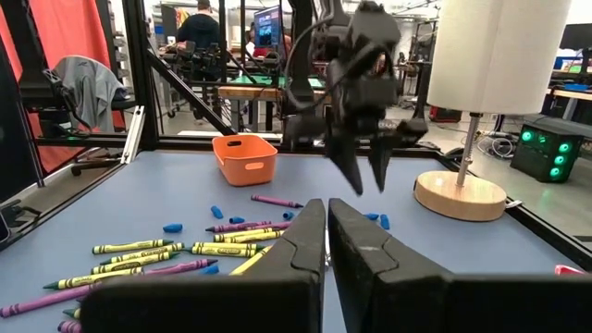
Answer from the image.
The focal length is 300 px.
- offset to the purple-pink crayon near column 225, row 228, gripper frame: 11.1 centimeters to the left, 17.2 centimeters down, 26.4 centimeters forward.
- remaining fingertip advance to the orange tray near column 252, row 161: 41.4 centimeters.
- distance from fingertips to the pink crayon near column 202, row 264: 28.2 centimeters.
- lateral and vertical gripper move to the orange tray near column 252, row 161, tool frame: 9.3 centimeters to the left, 12.8 centimeters down.
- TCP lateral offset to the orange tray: 9.3 centimeters to the left.
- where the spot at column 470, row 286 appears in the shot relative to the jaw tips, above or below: Below.
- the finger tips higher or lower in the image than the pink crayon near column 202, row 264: Higher.
